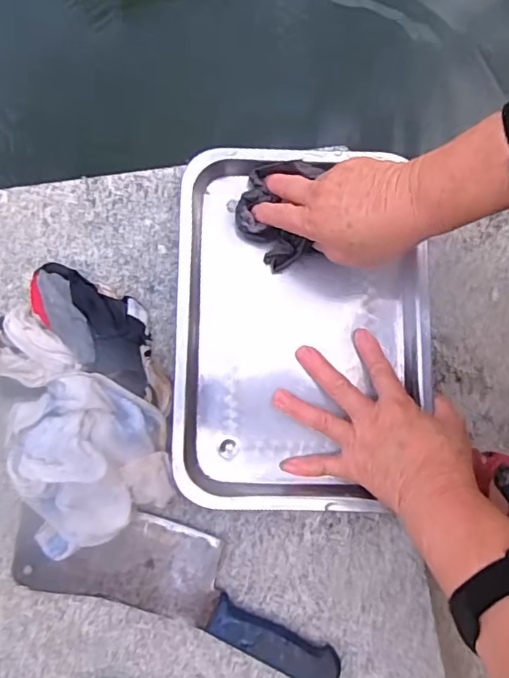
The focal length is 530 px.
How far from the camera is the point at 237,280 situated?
773 mm

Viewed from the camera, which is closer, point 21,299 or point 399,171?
point 399,171

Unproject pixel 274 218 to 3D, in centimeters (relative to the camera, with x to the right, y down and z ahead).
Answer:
(1.7, -10.4, 45.2)

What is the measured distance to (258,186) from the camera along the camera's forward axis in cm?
47.6

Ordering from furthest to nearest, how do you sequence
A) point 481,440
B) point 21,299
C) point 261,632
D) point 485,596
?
point 481,440 → point 21,299 → point 261,632 → point 485,596

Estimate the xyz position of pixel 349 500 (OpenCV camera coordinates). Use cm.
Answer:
(7.8, 13.3, 44.4)

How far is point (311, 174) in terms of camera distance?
477 mm

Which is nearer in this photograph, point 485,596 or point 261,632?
point 485,596

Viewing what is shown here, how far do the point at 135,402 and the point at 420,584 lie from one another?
281mm

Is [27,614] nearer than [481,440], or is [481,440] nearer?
[27,614]

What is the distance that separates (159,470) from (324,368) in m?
0.16

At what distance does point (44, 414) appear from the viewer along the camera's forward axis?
15.60 inches

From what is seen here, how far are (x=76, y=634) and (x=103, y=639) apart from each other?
2.3 centimetres

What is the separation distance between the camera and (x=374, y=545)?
0.46 metres

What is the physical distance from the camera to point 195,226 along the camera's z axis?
48.4 centimetres

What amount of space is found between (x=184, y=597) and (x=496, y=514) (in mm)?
251

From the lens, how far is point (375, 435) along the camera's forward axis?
43.6 cm

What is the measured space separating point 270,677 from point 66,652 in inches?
6.68

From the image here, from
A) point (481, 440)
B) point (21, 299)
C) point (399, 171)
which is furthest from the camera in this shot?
point (481, 440)

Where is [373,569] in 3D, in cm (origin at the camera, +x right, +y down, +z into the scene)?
(9.9, 19.2, 45.0)

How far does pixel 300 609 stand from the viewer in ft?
1.47

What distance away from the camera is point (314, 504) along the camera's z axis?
0.45 m

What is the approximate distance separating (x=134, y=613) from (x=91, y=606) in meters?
0.04
